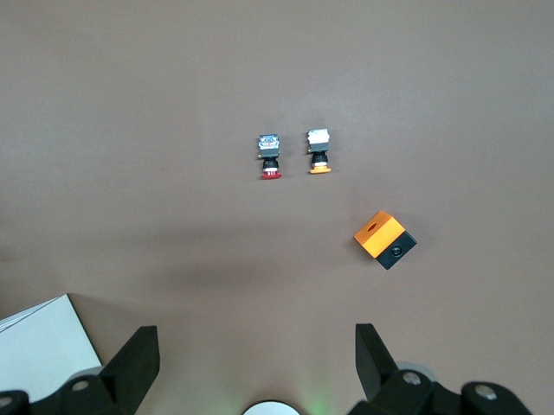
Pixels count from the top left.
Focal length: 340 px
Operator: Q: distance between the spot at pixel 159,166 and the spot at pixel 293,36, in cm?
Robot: 34.2 cm.
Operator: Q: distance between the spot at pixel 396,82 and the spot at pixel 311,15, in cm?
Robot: 19.3 cm.
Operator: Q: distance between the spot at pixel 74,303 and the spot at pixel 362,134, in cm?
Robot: 66.5 cm.
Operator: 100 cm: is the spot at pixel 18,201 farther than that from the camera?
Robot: No.
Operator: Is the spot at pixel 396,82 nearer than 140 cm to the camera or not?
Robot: Yes.
